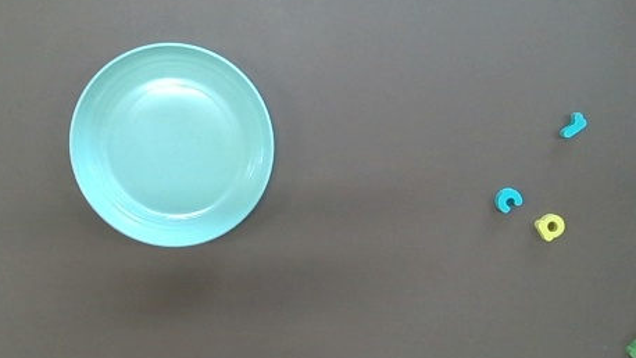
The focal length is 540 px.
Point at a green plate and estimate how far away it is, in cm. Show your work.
Location: (172, 129)
Edge pixels: (171, 43), (171, 246)
Size in pixels = 246 - 43 = 203 px
True size ≈ 19.8 cm
Depth = focal length · true size / size in pixels = 540 · 19.8 / 203 = 52.7 cm
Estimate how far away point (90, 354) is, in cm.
58.3
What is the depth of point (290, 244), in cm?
56.2
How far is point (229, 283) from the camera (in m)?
0.57
